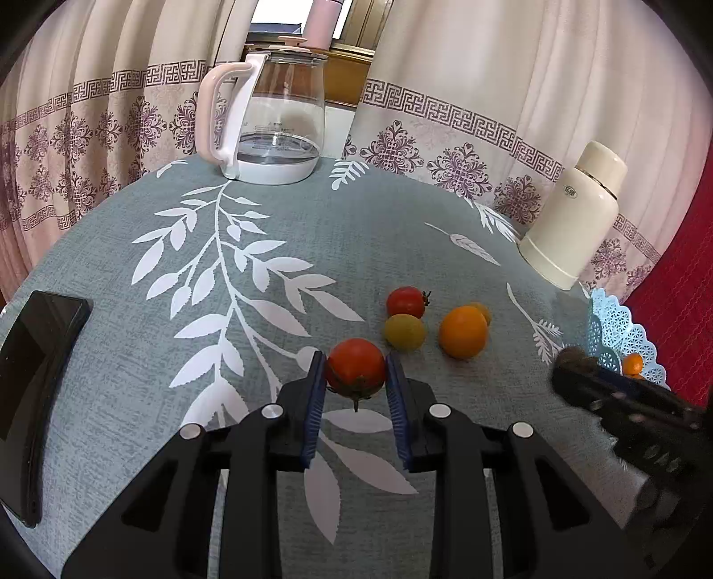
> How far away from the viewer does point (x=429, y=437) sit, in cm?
Around 7.1 cm
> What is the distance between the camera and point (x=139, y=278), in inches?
Around 6.2 in
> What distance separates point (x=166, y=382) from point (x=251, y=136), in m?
Around 0.305 m
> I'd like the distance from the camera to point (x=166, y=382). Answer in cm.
Around 12.0 cm
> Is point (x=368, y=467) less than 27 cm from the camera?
Yep
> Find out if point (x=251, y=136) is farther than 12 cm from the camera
Yep
